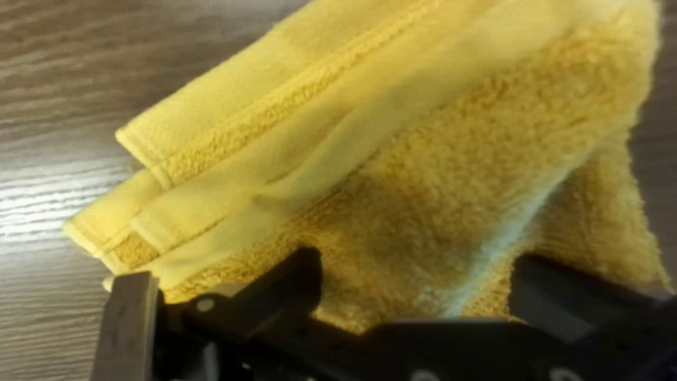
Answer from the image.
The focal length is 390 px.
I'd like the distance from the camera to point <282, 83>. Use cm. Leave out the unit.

12.4

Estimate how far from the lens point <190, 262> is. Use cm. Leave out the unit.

14.0

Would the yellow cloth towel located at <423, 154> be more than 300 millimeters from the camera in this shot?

nope

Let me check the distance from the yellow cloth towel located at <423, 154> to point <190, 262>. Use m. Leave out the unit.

0.091

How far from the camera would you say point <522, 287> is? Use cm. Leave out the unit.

12.6

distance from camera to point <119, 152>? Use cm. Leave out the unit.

14.1

